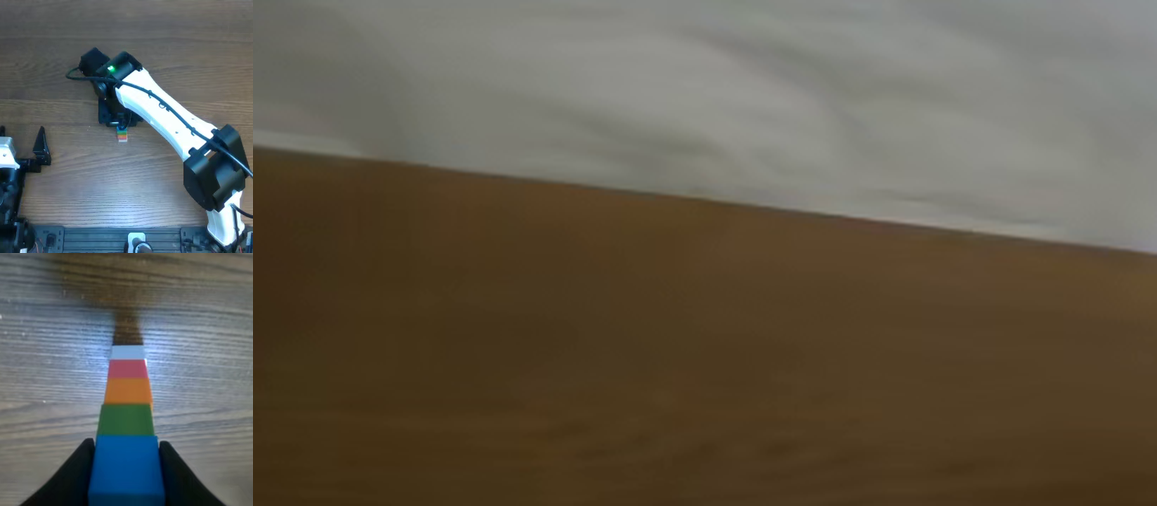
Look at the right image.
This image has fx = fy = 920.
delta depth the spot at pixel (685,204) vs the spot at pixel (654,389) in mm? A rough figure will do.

I'd say 197 millimeters.

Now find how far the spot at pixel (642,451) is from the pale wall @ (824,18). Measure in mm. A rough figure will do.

Estimated: 318 millimeters.

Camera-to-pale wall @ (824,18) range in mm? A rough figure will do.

It's about 587 millimeters away.

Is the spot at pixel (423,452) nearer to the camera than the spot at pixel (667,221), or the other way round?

The spot at pixel (423,452) sits closer.

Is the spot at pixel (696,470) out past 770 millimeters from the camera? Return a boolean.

false

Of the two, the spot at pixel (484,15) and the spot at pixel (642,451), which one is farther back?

The spot at pixel (484,15), by depth.

